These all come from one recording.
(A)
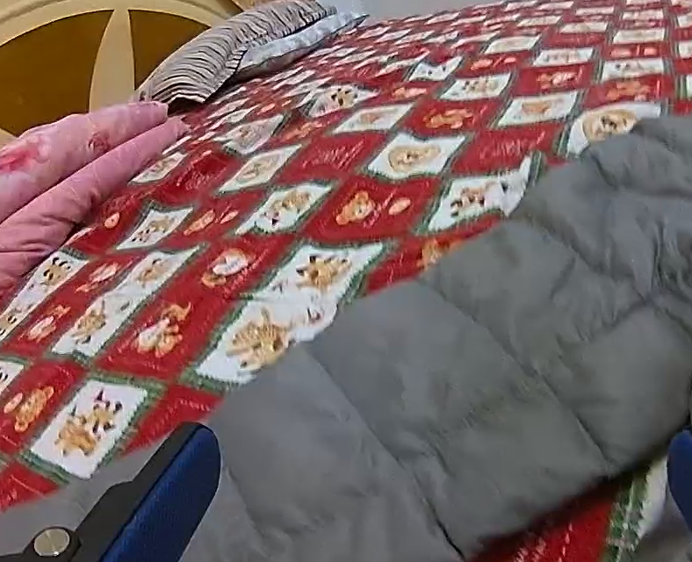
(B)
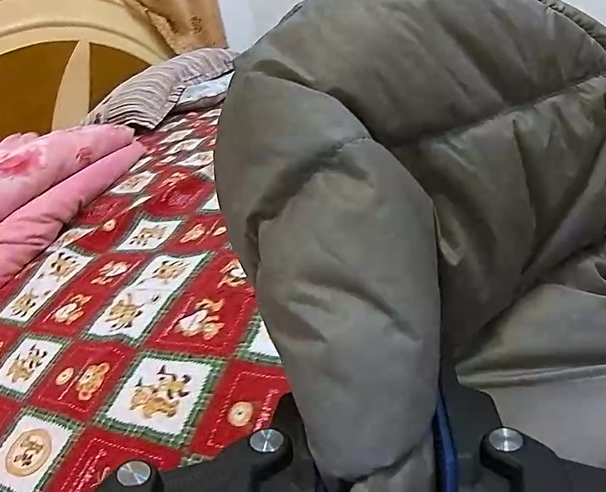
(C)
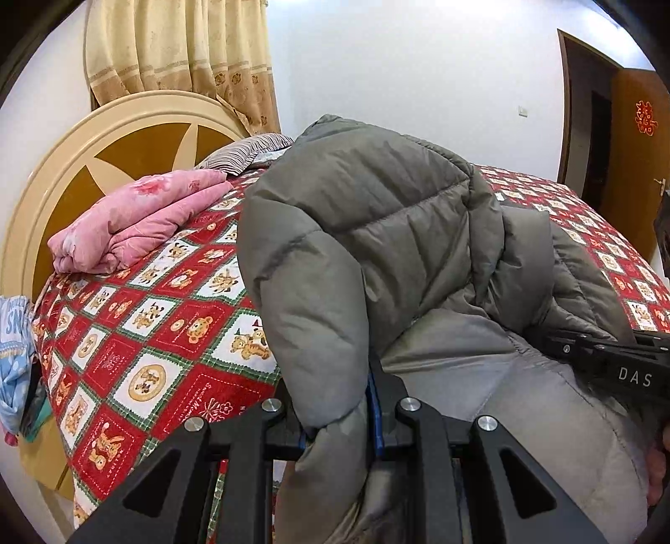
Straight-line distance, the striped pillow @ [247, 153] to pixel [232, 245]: 87.7 cm.
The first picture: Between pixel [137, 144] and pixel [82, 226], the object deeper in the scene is pixel [137, 144].
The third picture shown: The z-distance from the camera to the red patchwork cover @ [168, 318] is 29.5 cm.
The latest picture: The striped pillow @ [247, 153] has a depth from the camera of 108.5 cm.
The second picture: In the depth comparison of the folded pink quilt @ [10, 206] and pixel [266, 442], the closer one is pixel [266, 442].
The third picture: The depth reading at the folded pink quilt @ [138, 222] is 46.3 cm.
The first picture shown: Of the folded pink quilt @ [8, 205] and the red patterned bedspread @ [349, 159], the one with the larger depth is the folded pink quilt.
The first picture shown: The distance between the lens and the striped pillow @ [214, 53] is 123.0 cm.
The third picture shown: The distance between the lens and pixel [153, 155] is 84.8 cm.
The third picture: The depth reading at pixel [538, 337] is 12.8 cm.
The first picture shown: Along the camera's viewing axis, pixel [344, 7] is 223.4 cm out.
